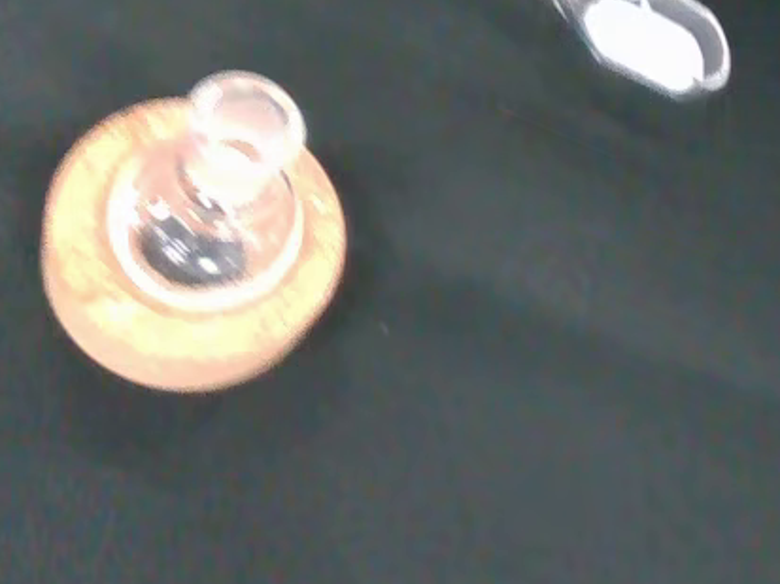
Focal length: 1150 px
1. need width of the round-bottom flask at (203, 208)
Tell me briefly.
I'd put it at 4.8 centimeters.
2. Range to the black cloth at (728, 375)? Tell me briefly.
Around 39.9 centimeters.
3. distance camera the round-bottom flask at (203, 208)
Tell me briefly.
I'd estimate 29.1 centimeters.
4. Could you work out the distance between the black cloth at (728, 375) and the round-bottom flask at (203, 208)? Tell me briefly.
19.6 centimeters
